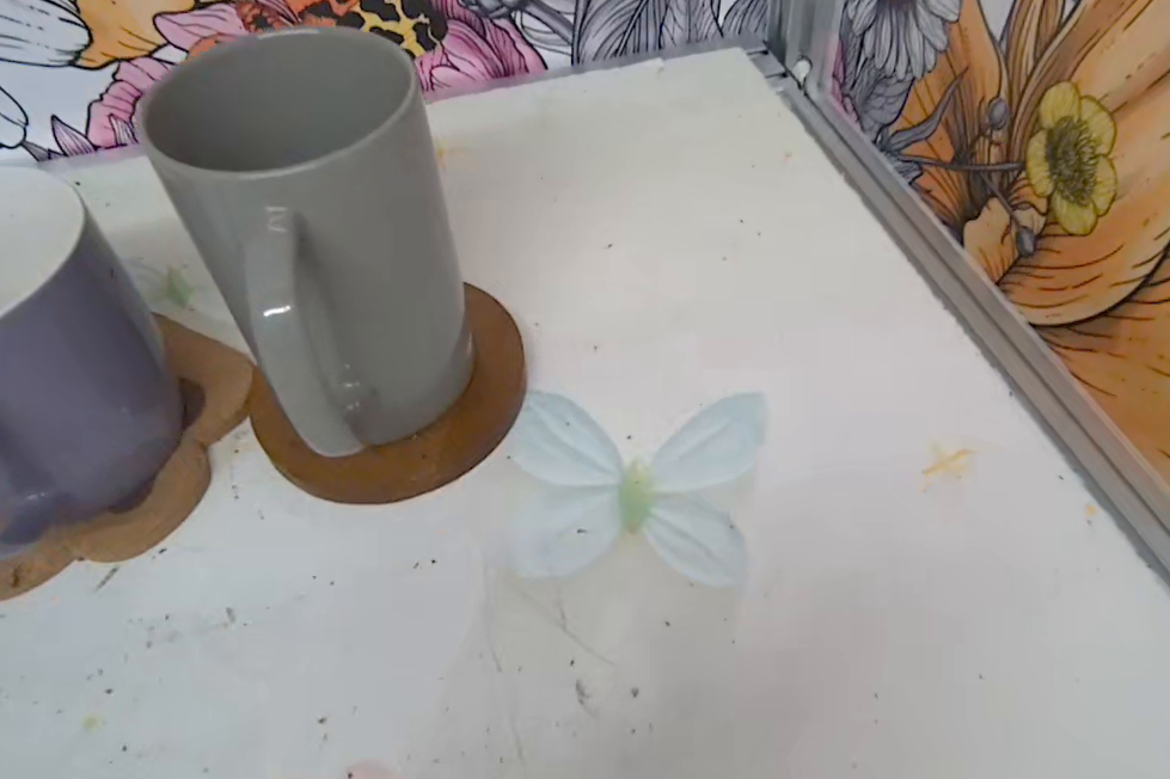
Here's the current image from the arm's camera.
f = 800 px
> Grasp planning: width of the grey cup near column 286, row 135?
7.3cm
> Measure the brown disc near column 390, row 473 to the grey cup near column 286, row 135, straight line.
11.8cm
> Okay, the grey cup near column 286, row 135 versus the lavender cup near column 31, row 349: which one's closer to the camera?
the lavender cup
